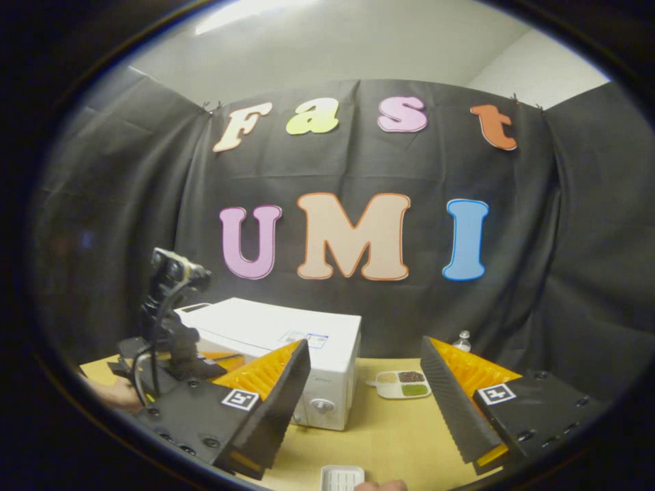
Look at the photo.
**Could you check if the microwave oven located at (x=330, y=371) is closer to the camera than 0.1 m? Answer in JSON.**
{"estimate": false}

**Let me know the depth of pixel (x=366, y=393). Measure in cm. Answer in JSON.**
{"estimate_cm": 49.3}

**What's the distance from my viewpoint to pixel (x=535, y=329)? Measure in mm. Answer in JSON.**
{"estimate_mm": 513}

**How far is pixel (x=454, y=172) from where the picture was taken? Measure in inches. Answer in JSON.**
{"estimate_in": 25.3}

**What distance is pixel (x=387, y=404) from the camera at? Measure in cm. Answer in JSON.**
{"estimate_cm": 43.2}

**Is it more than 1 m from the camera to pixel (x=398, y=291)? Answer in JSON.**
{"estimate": false}

